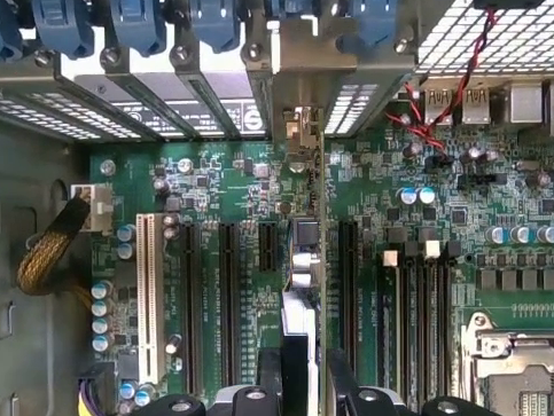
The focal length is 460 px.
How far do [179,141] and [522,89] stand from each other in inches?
6.47

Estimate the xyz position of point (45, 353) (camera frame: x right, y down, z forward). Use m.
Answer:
(-0.107, 0.067, 0.204)

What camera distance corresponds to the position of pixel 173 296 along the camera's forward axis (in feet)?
0.77

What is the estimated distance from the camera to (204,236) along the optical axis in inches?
9.26

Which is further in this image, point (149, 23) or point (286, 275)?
point (286, 275)

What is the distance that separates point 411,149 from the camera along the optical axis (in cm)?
22.4

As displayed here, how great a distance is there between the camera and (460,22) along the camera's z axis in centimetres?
14.6

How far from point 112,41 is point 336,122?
9.8cm

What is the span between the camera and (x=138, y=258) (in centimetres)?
22.5

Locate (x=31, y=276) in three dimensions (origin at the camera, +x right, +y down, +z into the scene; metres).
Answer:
(-0.095, 0.027, 0.172)

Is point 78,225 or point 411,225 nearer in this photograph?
point 78,225

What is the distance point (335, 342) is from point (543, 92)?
0.503 ft

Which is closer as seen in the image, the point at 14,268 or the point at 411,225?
the point at 14,268

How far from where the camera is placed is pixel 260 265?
0.748 feet

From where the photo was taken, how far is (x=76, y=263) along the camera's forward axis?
22.4cm

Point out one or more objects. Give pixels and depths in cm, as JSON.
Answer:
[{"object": "green motherboard", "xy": [225, 189], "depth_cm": 23.5}]

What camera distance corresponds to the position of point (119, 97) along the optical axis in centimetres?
15.7

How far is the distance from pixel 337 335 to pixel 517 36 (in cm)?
15.4
